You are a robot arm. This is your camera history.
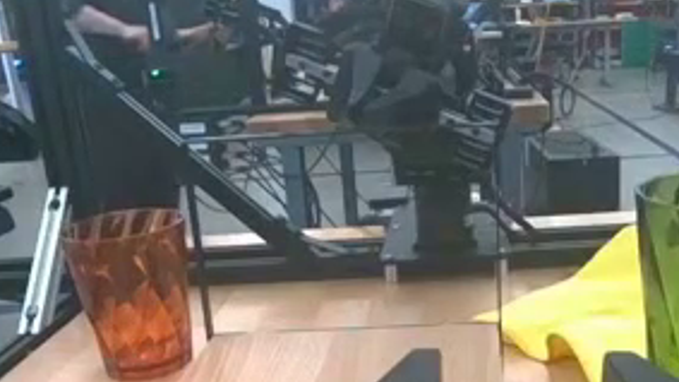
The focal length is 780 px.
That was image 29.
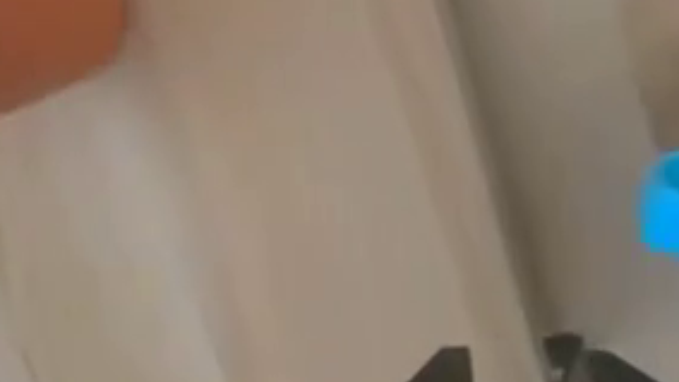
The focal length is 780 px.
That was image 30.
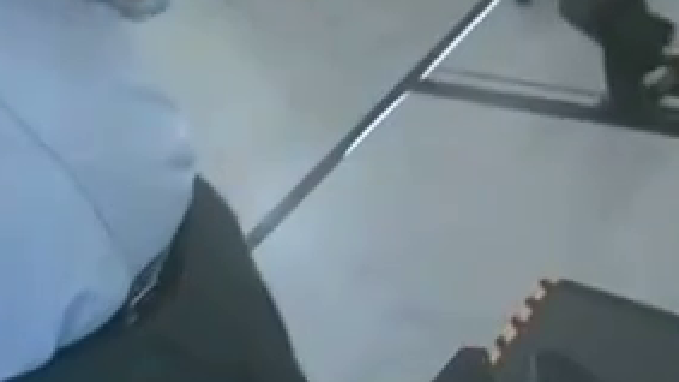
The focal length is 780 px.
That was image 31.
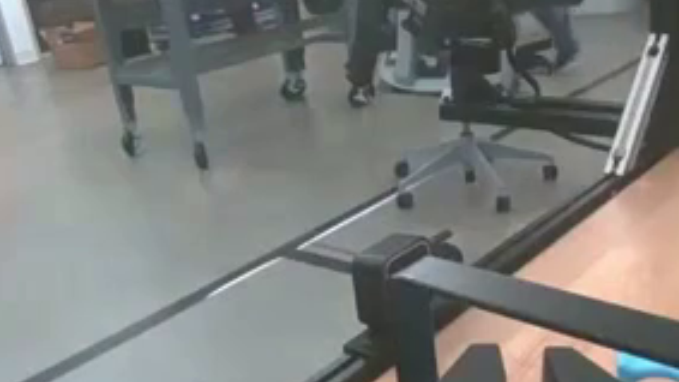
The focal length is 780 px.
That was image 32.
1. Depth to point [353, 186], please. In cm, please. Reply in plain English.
Approximately 334.3 centimetres.
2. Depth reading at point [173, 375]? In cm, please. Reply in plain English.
Its depth is about 213.8 centimetres.
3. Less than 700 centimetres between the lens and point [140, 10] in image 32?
Yes
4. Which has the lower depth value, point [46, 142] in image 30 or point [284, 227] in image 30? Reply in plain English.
Going with point [284, 227] in image 30.
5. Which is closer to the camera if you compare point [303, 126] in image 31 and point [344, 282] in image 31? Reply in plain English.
Point [344, 282] in image 31, it seems.
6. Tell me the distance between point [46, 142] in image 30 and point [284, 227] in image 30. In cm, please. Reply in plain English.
~9.4 centimetres
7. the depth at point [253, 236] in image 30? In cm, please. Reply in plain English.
I'd say 24.6 centimetres.
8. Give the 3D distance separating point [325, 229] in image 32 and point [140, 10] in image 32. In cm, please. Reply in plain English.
Straight line: 167.1 centimetres.
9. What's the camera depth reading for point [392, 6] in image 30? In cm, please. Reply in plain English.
The depth is 20.7 centimetres.
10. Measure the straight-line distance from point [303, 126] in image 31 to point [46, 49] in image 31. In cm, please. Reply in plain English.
I get 219.9 centimetres.
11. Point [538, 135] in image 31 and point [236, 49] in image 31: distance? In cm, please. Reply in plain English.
Looks like 162.8 centimetres.
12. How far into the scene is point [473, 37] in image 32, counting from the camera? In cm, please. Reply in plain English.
Maybe 88.0 centimetres.
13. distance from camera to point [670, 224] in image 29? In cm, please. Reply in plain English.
36.2 centimetres from the camera.
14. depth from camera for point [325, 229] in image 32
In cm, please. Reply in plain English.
It's roughly 294.4 centimetres from the lens.
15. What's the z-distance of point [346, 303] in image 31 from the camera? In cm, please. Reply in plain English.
Around 205.5 centimetres.
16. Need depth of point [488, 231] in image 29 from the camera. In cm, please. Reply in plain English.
The camera is 74.9 centimetres from point [488, 231] in image 29.
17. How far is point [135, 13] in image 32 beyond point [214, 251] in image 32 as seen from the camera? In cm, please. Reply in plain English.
Around 107.8 centimetres deeper.
